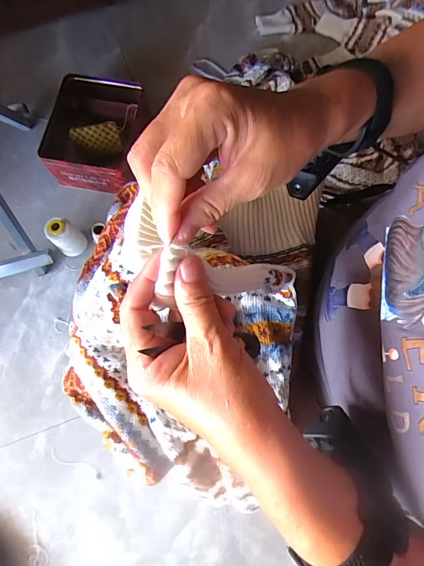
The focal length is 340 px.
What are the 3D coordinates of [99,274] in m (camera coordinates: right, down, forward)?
(-0.106, -0.008, 0.317)

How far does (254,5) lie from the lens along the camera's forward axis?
864mm

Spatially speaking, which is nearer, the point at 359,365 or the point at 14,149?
the point at 359,365

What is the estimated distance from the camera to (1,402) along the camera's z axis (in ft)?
2.262

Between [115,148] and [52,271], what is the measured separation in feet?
1.032

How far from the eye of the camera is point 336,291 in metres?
0.303

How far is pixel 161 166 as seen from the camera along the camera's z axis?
16.8 centimetres

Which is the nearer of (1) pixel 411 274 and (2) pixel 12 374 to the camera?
(1) pixel 411 274

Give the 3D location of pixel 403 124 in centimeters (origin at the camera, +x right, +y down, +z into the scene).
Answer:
(16.1, -13.4, 28.4)

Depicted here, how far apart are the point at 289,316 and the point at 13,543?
70.7cm

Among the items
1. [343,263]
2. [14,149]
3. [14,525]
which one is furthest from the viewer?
[14,149]

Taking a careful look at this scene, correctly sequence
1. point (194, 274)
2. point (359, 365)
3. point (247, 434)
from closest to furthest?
point (247, 434) → point (194, 274) → point (359, 365)

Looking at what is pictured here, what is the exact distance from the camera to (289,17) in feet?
2.791

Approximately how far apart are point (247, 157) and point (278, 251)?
18.7 centimetres

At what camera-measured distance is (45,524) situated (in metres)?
0.642

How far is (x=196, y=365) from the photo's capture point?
0.610ft

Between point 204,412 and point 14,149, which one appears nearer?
point 204,412

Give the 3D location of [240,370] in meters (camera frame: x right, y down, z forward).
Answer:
(0.016, 0.048, 0.184)

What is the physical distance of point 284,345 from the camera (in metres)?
0.303

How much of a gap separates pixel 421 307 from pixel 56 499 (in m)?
0.740

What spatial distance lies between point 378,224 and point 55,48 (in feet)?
2.974

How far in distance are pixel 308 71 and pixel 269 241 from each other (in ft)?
2.378

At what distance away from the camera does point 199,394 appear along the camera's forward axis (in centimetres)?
18.0
